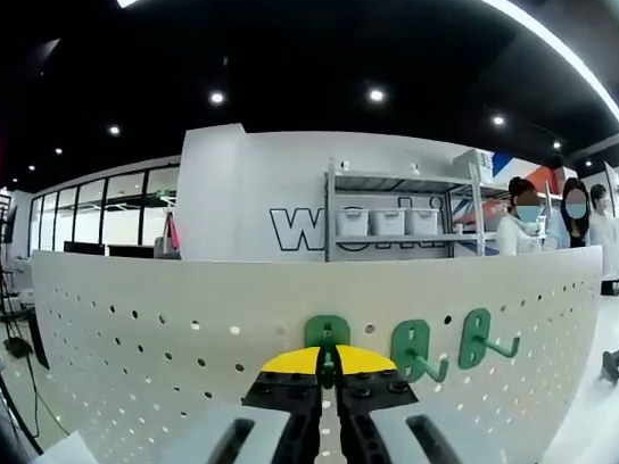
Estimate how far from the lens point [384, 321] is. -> 0.13 meters.
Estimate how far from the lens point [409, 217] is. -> 2.03 meters.
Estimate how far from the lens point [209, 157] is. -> 2.42 meters.
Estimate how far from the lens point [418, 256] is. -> 2.53 meters.
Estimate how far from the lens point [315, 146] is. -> 2.66 meters.
